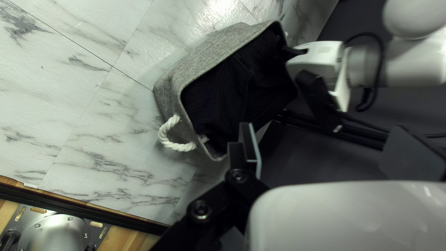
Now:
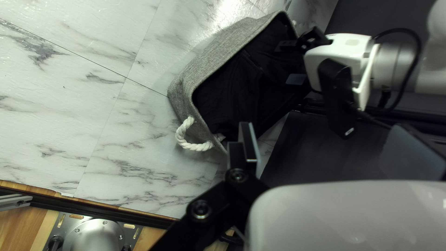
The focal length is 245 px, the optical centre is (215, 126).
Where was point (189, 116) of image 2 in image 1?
[175, 115]
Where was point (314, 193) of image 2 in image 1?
on the gripper
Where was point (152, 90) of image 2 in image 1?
[138, 83]
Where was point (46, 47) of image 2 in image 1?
[27, 21]
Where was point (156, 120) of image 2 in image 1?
[139, 115]
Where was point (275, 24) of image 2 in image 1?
[267, 34]
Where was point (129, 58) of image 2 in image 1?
[118, 47]
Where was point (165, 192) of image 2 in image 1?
[139, 191]
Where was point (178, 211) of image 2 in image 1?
[150, 212]
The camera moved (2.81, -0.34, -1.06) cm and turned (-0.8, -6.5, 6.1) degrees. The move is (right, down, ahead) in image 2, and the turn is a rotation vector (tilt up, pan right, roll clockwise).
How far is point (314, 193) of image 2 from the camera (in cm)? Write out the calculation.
Match in image 1: it moves with the camera, so can't triangulate
Depth ≈ 7.6 cm
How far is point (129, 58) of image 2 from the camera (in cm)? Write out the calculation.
Match in image 1: (118, 47)
Lens distortion: small
With the camera's turn undone = (118, 47) rotated by (0.8, 6.5, -6.1) degrees = (141, 55)
Parallax in x = 141 - 129 = 12 px
Pixels from centre = 141 - 215 = -74 px
Depth = (focal length × move right - pixels from centre × move ahead) / parallax = (245 × 2.81 - (-74) × (-1.06)) / 12 = (688.45 - 78.44) / 12 = 610.01 / 12 = 50.8 cm
